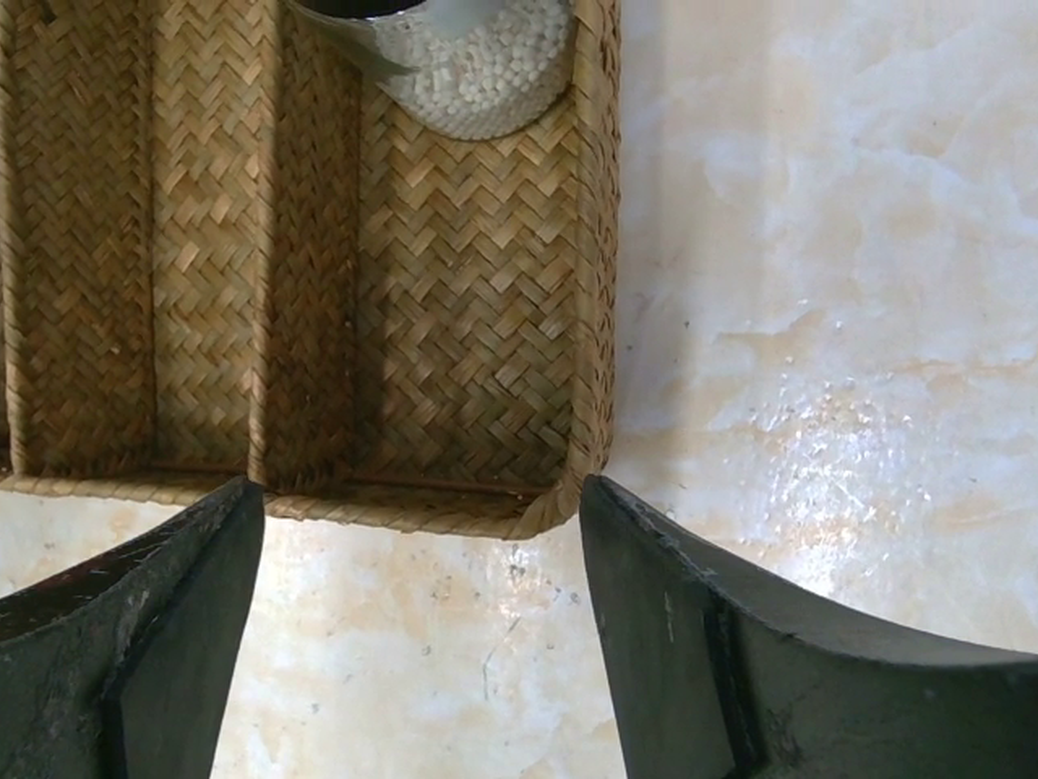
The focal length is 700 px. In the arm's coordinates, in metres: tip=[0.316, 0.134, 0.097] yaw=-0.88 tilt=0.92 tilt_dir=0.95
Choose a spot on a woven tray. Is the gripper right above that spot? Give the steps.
Woven tray: pixel (188, 279)
Where the gripper would land: (504, 461)
Error right in the image: about -0.118 m
Error up in the image: about 0.063 m
Image right, in the arm's axes = (cos(yaw), sin(yaw)) = (cos(-0.88), sin(-0.88)) = (0.637, -0.771)
Image up, in the arm's axes = (-sin(yaw), cos(yaw)) = (0.771, 0.637)
Move = error right * image right + error up * image up = -0.118 * (0.637, -0.771) + 0.063 * (0.771, 0.637) = (-0.027, 0.131) m
Goal = tip + move = (0.316, 0.134) + (-0.027, 0.131) = (0.289, 0.265) m
Length of the move = sqrt((-0.027)^2 + 0.131^2) = 0.134 m
Lined up (within 0.02 m)? 0.134 >= 0.02, so no
